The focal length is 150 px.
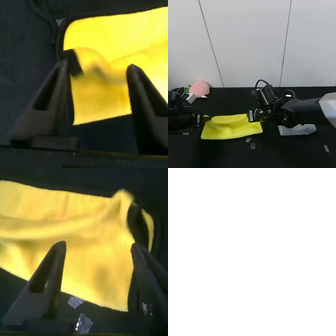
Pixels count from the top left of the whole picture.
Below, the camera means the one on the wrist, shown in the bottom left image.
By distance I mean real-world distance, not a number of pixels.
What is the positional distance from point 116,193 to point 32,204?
0.407ft

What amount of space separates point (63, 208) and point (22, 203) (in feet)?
0.262

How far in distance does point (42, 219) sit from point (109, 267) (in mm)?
113

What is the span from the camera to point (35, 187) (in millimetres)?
232

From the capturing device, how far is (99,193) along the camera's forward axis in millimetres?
198

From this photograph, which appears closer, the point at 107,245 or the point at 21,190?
the point at 107,245

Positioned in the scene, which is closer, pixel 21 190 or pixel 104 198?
pixel 104 198

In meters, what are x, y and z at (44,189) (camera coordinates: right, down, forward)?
(-0.059, -0.093, 0.227)

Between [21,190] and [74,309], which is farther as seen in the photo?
[21,190]

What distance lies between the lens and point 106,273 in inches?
6.53

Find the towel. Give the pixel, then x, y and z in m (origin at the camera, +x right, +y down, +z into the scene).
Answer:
(54,219), at (-0.039, -0.043, 0.202)

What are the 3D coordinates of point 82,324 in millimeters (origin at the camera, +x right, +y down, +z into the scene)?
(-2, 99, 204)

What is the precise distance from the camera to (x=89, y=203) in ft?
0.615

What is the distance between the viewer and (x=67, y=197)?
0.654 feet

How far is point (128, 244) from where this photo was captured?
0.166 m

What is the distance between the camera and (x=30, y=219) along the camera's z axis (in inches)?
8.48

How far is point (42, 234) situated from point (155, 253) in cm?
13.9

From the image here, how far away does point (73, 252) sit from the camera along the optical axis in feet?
0.599
